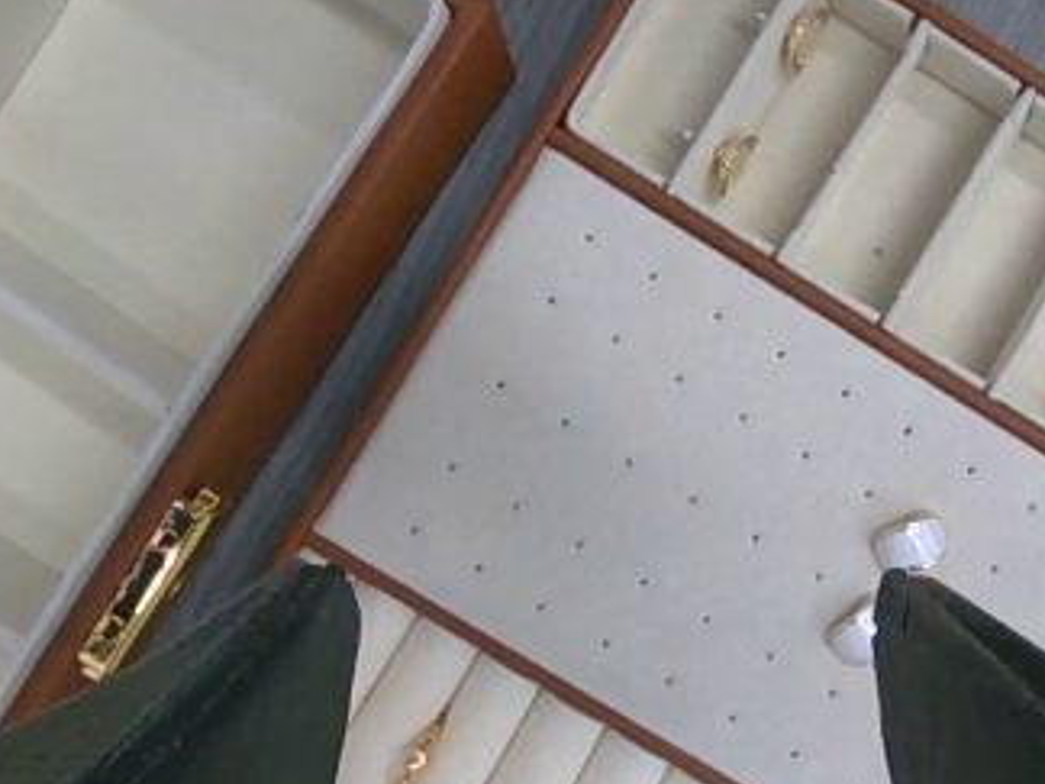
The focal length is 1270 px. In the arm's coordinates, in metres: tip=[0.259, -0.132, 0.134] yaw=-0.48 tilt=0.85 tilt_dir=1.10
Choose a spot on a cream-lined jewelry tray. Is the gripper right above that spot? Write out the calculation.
Cream-lined jewelry tray: at (733, 433)
Going straight down, the gripper lands at: (617, 519)
Offset right in the image ≈ 0.022 m
Offset up in the image ≈ 0.016 m
Image right, in the arm's axes = (cos(yaw), sin(yaw)) = (cos(-0.48), sin(-0.48)) = (0.887, -0.462)
Image up, in the arm's axes = (-sin(yaw), cos(yaw)) = (0.462, 0.887)
Move = offset right × image right + offset up × image up = 0.022 × (0.887, -0.462) + 0.016 × (0.462, 0.887) = (0.027, 0.004) m
Goal = tip + move = (0.259, -0.132) + (0.027, 0.004) = (0.286, -0.128) m
Distance to move = √(0.027² + 0.004²) = 0.027 m
Lined up (within 0.02 m)? 0.027 ≥ 0.02, so no
